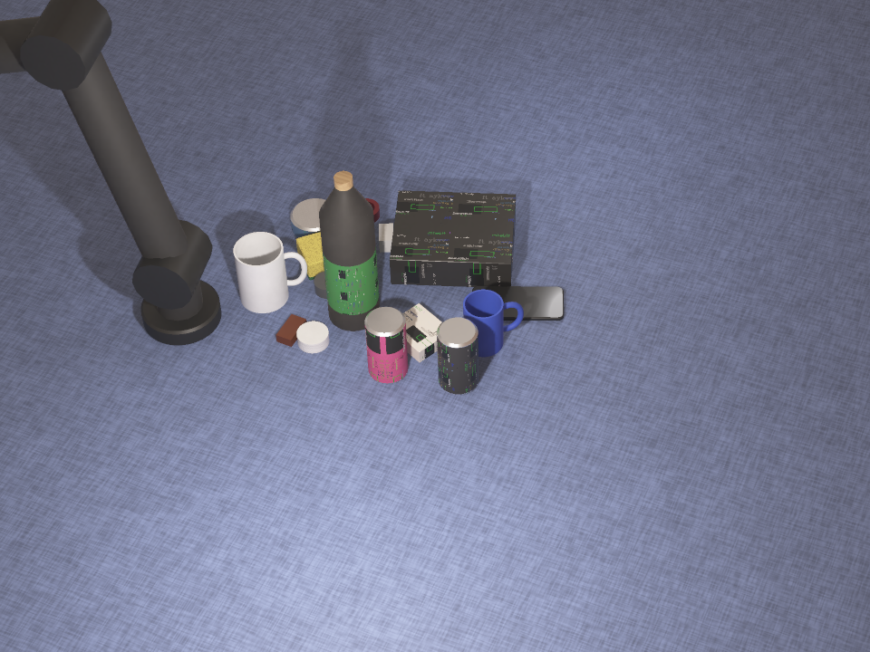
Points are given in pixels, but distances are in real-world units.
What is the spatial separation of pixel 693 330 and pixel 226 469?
81.5cm

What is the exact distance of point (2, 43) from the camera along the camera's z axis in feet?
8.907

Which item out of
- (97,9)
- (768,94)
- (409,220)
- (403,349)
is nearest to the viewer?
(97,9)

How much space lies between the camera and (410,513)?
283.1 centimetres

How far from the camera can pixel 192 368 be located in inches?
120.05

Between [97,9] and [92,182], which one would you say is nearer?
[97,9]

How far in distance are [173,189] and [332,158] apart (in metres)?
0.298

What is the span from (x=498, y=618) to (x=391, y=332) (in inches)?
19.89

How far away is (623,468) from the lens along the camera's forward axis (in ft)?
9.452

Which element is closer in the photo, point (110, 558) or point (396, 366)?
point (110, 558)

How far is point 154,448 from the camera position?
115.47 inches

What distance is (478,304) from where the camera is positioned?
9.996 ft

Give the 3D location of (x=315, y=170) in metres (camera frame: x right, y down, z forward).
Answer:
(-0.219, -0.286, 3.375)

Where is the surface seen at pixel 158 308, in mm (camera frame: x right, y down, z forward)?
(-466, -30, 3086)

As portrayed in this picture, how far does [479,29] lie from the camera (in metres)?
3.648

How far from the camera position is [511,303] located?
3.019 metres

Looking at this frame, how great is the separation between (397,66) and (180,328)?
80.3 cm

